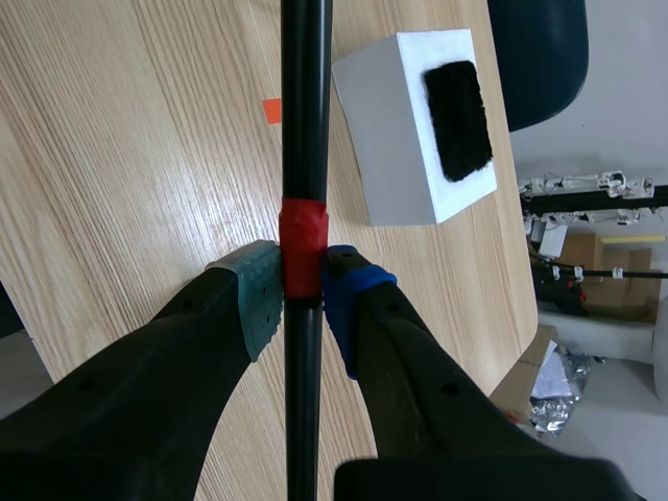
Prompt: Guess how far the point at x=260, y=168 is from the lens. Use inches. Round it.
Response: About 13 in.

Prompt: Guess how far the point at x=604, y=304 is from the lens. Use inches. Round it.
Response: About 88 in.

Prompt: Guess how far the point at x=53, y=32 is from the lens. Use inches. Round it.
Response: About 9 in.

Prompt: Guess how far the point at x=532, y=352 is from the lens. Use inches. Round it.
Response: About 80 in.

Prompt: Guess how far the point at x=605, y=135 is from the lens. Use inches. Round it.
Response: About 62 in.

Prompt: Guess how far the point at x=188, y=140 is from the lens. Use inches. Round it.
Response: About 11 in.

